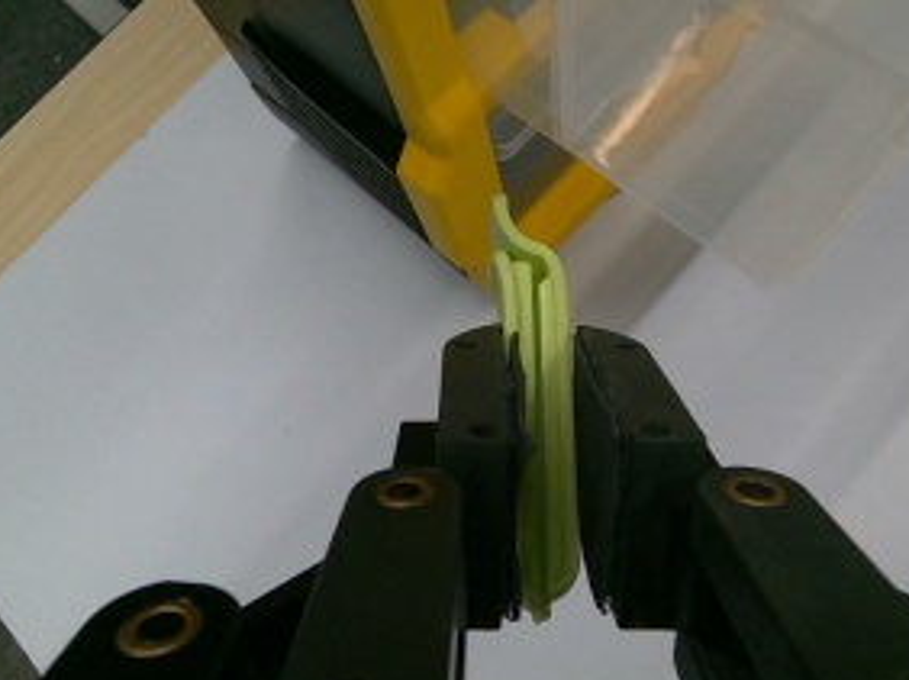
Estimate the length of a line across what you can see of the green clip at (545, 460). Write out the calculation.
True size ≈ 4.8 cm
Edges: (528, 241), (557, 600)
Size in the image = √((557 - 528)² + (600 - 241)²) = 360 px
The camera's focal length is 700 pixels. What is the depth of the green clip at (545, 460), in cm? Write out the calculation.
Depth = focal length × true size / size in the image = 700 × 4.8 / 360 = 9.3 cm
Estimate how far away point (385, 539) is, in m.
0.066
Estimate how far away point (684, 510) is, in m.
0.080
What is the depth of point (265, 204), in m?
0.340
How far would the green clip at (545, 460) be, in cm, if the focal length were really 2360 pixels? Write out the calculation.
Depth = focal length × true size / size in the image = 2360 × 4.8 / 360 = 31.5 cm
